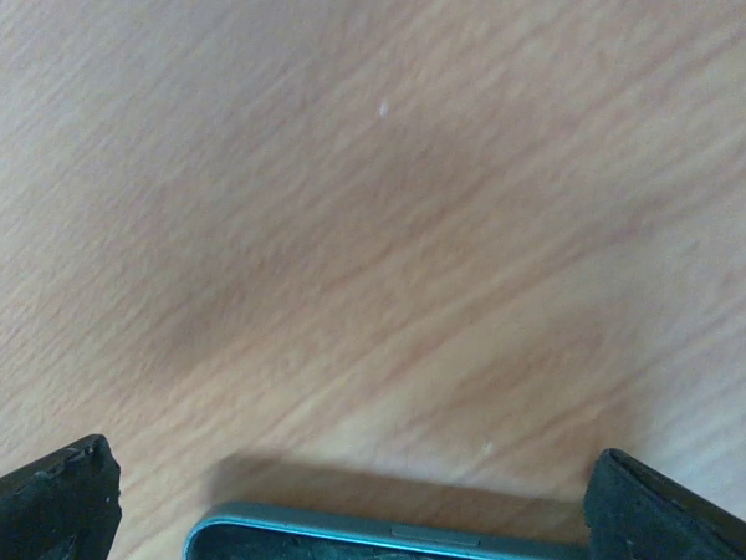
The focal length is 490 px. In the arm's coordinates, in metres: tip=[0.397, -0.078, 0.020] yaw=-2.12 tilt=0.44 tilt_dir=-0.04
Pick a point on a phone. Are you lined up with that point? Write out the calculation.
Phone: at (246, 550)
Spot straight below the gripper: (367, 439)
Error right in the image ≈ -0.028 m
Error up in the image ≈ -0.028 m
Image right, in the arm's axes = (cos(yaw), sin(yaw)) = (cos(-2.12), sin(-2.12)) = (-0.522, -0.853)
Image up, in the arm's axes = (-sin(yaw), cos(yaw)) = (0.853, -0.522)
Move = error right * image right + error up * image up = -0.028 * (-0.522, -0.853) + (-0.028) * (0.853, -0.522) = (-0.009, 0.038) m
Goal = tip + move = (0.397, -0.078) + (-0.009, 0.038) = (0.388, -0.040) m
Distance to move = sqrt((-0.009)^2 + 0.038^2) = 0.039 m
Lined up (within 0.02 m)? 0.039 >= 0.02, so no
